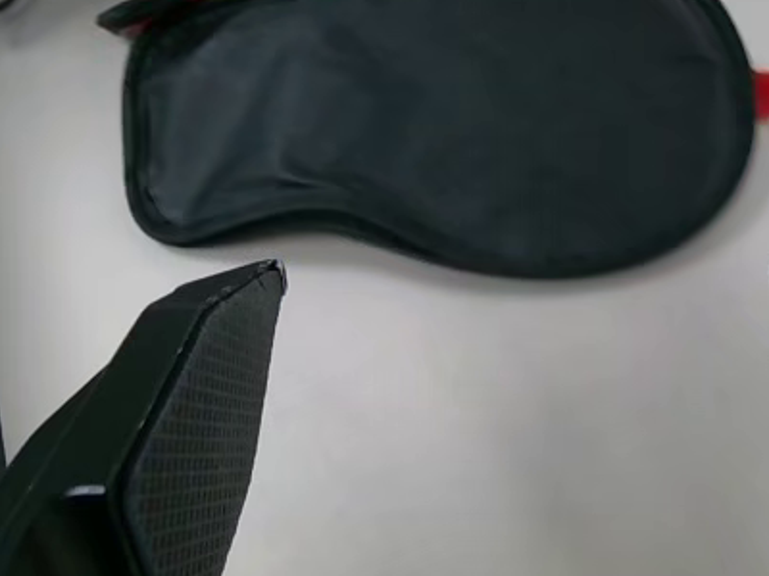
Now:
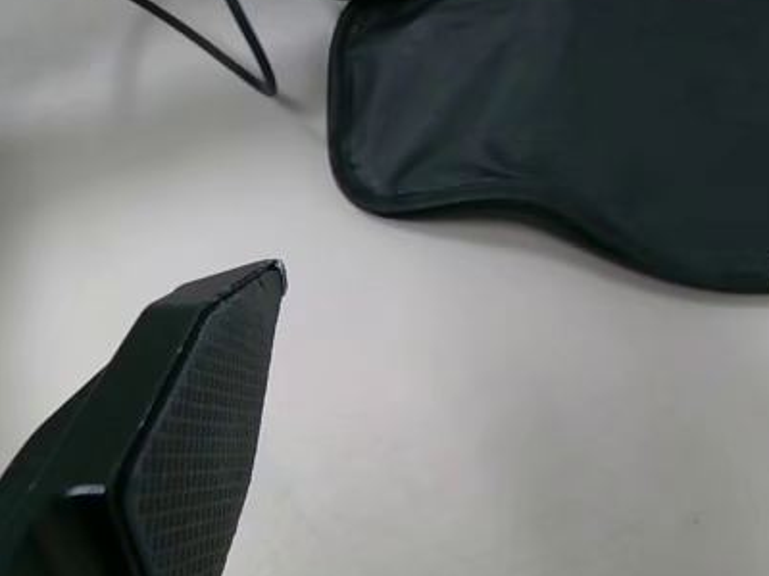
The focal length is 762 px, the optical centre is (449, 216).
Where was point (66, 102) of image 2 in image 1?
[90, 56]
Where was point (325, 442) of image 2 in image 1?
[364, 334]
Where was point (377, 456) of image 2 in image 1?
[414, 342]
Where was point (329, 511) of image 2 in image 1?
[372, 393]
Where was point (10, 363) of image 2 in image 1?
[60, 289]
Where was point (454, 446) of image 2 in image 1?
[486, 328]
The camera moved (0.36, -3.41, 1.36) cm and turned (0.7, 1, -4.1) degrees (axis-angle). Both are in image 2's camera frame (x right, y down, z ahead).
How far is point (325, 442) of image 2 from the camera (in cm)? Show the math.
Same point in image 1: (364, 334)
Lens distortion: small
With the camera's turn undone = (364, 334) rotated by (-0.7, -1, 4.1) degrees = (342, 337)
Shift in y = 337 - 442 = -105 px
Pixels from centre = 337 - 216 = 121 px
Depth = (focal length * move down - pixels from centre * move ahead) / shift = (762 * (-3.41) - 121 * 1.36) / (-105) = (-2598.42 - 164.56) / (-105) = -2762.98 / (-105) = 26.3 cm
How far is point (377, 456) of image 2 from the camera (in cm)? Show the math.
Same point in image 1: (414, 342)
Lens distortion: small
With the camera's turn undone = (414, 342) rotated by (-0.7, -1, 4.1) degrees = (391, 348)
Shift in y = 348 - 456 = -108 px
Pixels from centre = 348 - 216 = 132 px
Depth = (focal length * move down - pixels from centre * move ahead) / shift = (762 * (-3.41) - 132 * 1.36) / (-108) = (-2598.42 - 179.52) / (-108) = -2777.94 / (-108) = 25.7 cm
